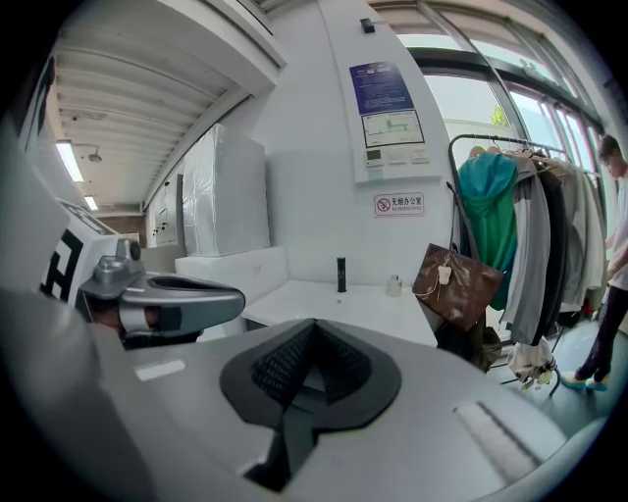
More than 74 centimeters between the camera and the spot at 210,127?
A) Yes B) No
A)
